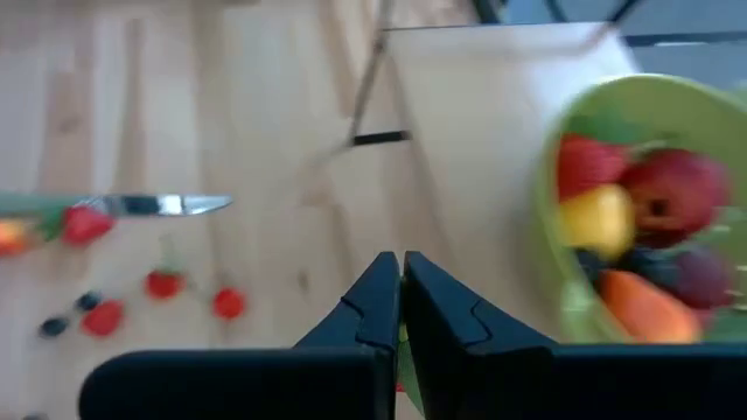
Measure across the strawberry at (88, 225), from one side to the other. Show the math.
True size ≈ 3.0 cm
Edge pixels: (88, 207), (88, 243)
Size in pixels = 243 - 207 = 36 px
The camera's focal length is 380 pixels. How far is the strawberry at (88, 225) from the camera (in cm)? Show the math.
Depth = focal length · true size / size in pixels = 380 · 3.0 / 36 = 31.7 cm
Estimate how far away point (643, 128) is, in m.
0.202
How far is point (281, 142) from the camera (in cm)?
38.2
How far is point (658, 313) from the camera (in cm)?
14.1
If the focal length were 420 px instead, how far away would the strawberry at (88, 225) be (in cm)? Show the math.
Depth = focal length · true size / size in pixels = 420 · 3.0 / 36 = 35.0 cm
